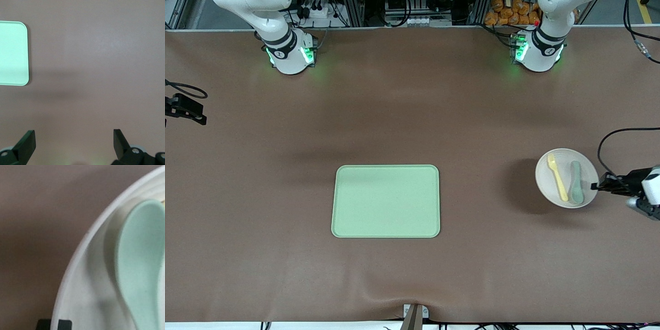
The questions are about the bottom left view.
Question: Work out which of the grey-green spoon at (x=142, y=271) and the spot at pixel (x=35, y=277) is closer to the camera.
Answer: the grey-green spoon at (x=142, y=271)

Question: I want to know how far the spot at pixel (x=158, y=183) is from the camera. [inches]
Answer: 6.7 in

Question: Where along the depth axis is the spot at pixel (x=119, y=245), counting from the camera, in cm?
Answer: 16.1 cm

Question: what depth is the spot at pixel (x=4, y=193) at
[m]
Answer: 0.265 m

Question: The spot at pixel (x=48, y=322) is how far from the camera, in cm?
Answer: 15.8 cm

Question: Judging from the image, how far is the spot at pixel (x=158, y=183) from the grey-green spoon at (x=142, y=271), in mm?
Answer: 52 mm

